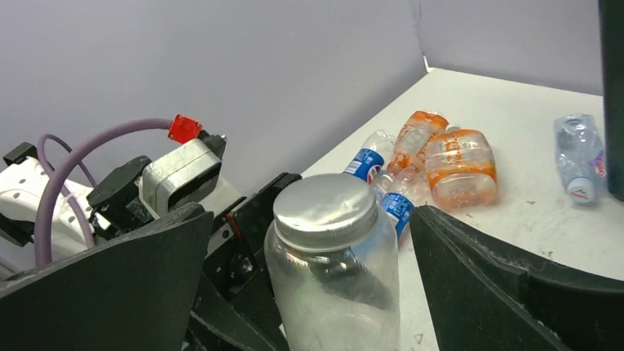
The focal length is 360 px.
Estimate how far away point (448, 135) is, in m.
0.641
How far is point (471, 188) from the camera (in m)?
0.550
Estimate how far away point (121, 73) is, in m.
0.637
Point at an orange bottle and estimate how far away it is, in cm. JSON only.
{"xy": [459, 162], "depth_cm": 57.8}
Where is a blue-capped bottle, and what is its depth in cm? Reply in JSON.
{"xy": [375, 154], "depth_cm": 71.7}
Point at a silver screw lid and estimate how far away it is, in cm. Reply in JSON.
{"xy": [325, 206], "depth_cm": 17.1}
